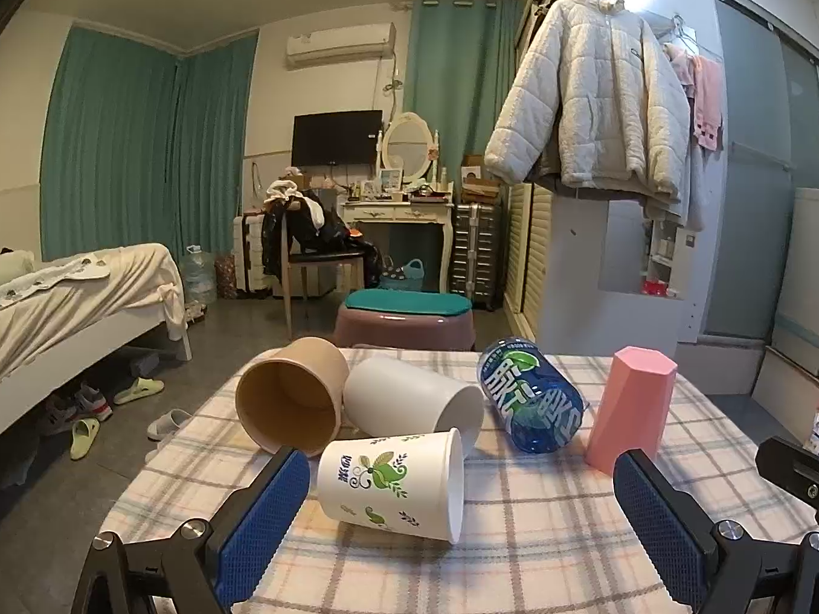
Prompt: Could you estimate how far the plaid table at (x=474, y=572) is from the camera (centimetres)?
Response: I'd say 19.0 cm.

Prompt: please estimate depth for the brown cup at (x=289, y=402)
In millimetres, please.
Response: Its depth is about 325 mm.

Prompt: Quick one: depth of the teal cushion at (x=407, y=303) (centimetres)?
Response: 87.9 cm from the camera.

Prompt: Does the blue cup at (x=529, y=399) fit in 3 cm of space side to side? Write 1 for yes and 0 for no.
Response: 0

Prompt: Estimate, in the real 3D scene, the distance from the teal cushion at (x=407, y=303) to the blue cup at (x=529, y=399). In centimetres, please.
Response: Best guess: 64.2 cm.

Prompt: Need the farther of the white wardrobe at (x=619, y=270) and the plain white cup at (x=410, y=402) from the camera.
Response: That would be the white wardrobe.

